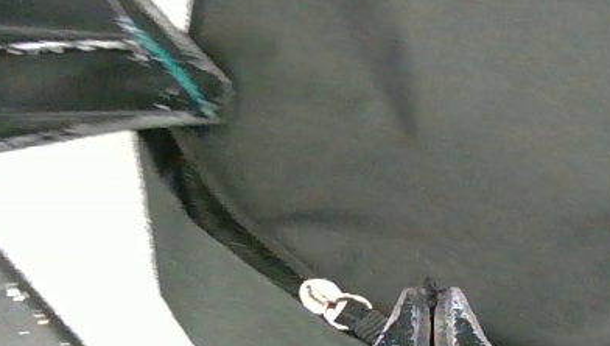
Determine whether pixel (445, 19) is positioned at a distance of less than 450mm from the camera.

yes

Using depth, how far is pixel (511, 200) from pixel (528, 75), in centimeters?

4.5

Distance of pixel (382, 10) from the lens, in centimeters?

24.6

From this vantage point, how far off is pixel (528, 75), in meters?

0.224

